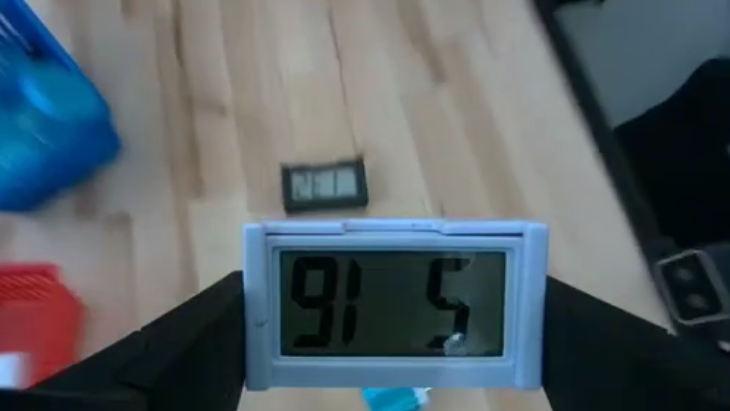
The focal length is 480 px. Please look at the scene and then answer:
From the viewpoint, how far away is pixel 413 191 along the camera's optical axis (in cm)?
37.2

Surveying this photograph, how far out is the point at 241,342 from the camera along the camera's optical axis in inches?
3.62

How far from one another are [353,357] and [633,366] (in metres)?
0.048

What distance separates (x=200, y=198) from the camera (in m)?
0.360

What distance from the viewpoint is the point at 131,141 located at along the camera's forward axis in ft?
1.241

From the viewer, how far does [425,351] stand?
9.4cm

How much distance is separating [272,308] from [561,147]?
1.185ft

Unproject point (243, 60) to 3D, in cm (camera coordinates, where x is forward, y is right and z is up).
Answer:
(41.6, -10.8, 12.8)

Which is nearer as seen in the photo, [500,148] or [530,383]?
[530,383]

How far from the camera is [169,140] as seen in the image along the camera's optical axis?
1.248ft

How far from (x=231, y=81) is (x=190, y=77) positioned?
0.037 m

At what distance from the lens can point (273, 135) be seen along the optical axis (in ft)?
1.272

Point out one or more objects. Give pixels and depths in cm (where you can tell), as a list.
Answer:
- pale grey-blue digital clock [392,306]: 9.3 cm
- blue plastic mesh bin [11,132]

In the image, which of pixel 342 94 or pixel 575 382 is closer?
pixel 575 382

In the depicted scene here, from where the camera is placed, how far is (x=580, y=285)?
354mm

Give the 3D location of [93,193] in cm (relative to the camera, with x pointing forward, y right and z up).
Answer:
(35.7, -21.0, 1.0)

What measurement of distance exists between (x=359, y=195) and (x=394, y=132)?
7.1cm
